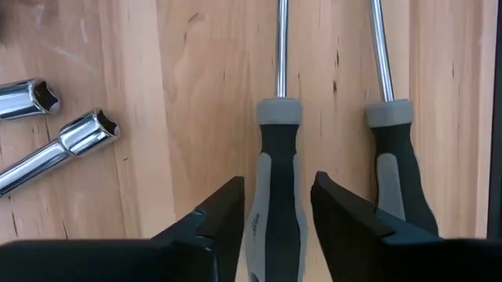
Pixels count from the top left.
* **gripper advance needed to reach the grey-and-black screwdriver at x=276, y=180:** 0.8 cm.
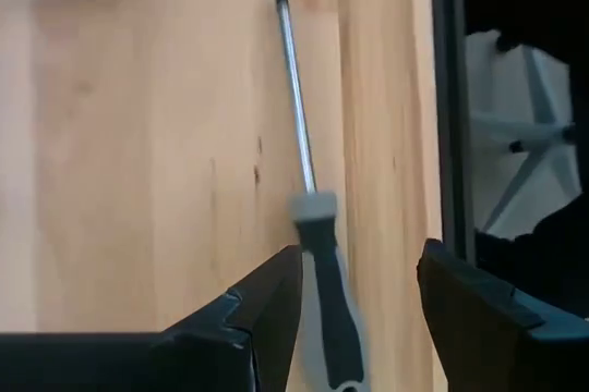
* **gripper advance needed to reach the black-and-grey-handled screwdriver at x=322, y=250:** 5.0 cm.
